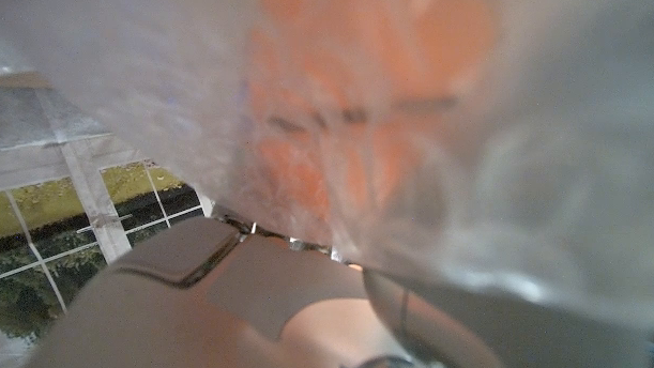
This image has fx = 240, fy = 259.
[INFO] camera depth of the spot at <58, 292>: 0.421 m
[INFO] Distance (the spot at <43, 170>, the spot at <49, 196>): 0.043 m
[INFO] distance camera to the spot at <177, 194>: 0.546 m
[INFO] the spot at <49, 196> z-depth: 0.427 m
[INFO] sensor-to-spot at <78, 232> distance: 0.441 m
[INFO] the spot at <156, 189> depth from viewpoint: 0.523 m
